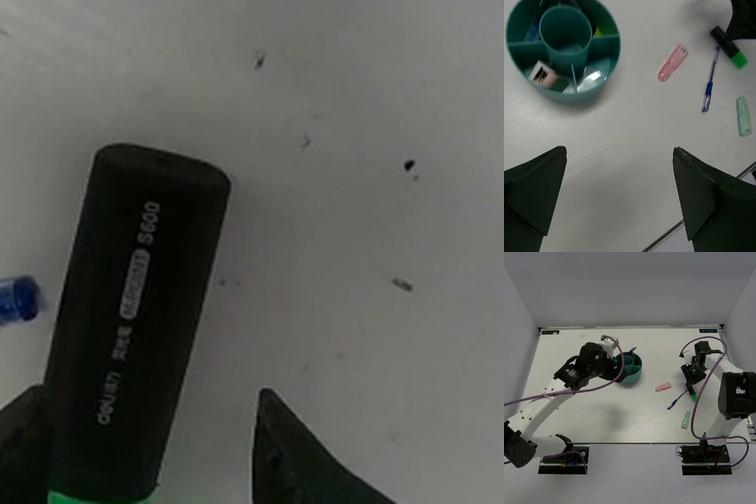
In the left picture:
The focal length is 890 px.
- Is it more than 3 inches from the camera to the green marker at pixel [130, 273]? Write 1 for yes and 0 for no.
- 1
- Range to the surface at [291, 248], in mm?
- 168 millimeters.
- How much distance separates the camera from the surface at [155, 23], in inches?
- 5.8 inches.
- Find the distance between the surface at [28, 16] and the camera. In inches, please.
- 5.7 inches.
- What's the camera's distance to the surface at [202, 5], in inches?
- 5.7 inches.
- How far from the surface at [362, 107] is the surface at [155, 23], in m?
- 0.037 meters.
